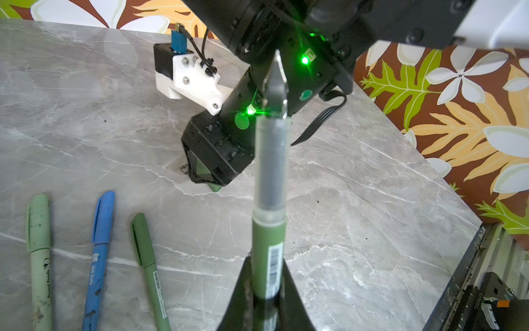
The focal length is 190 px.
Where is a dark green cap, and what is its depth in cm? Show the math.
Position in the image: (142, 243)
Opposite edges: (135, 215), (147, 265)
Span in pixels = sqrt((147 - 135)^2 + (265 - 215)^2) = 51 px
Real span ≈ 5.6 cm
Depth = focal length * real span / span in pixels = 190 * 5.6 / 51 = 20.9 cm
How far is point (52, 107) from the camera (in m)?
0.265
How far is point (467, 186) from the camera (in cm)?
53.2
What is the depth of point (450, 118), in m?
0.529
